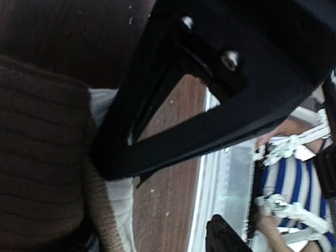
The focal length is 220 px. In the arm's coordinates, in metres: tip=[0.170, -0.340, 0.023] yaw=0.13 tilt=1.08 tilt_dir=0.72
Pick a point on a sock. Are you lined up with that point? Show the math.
Sock: pixel (6, 164)
Spot straight below the gripper: (117, 214)
Offset right in the image ≈ -0.059 m
Offset up in the image ≈ 0.033 m
Image right, in the arm's axes = (cos(yaw), sin(yaw)) = (cos(0.13), sin(0.13)) = (0.992, 0.130)
Image up, in the arm's axes = (-sin(yaw), cos(yaw)) = (-0.130, 0.992)
Move = offset right * image right + offset up * image up = -0.059 * (0.992, 0.130) + 0.033 * (-0.130, 0.992) = (-0.063, 0.025) m
Goal = tip + move = (0.170, -0.340) + (-0.063, 0.025) = (0.107, -0.315) m
Length of the move = sqrt((-0.063)^2 + 0.025^2) = 0.068 m
Lined up (within 0.02 m)? 0.068 >= 0.02, so no
